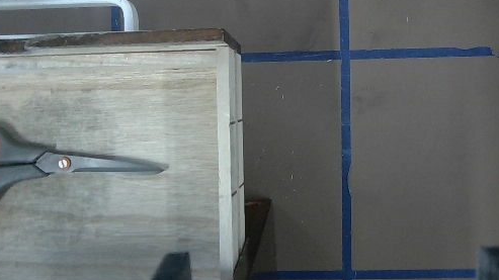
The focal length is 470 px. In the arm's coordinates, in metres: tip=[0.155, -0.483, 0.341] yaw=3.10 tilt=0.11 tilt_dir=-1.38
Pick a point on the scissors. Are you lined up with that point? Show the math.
Scissors: at (4, 161)
Going straight down, the gripper lands at: (319, 147)
Offset right in the picture ≈ -0.258 m
Offset up in the picture ≈ 0.009 m, ignoring height (the point only appears below the landing spot because of the viewpoint)
Picture right, in the arm's axes = (cos(yaw), sin(yaw)) = (cos(3.10), sin(3.10)) = (-0.999, 0.042)
Picture up, in the arm's axes = (-sin(yaw), cos(yaw)) = (-0.042, -0.999)
Move = offset right × picture right + offset up × picture up = -0.258 × (-0.999, 0.042) + 0.009 × (-0.042, -0.999) = (0.257, -0.020) m
Target = tip + move = (0.155, -0.483) + (0.257, -0.020) = (0.412, -0.503) m
Distance to move = √(0.257² + (-0.020)²) = 0.258 m
Lined up (within 0.02 m)? 0.258 ≥ 0.02, so no
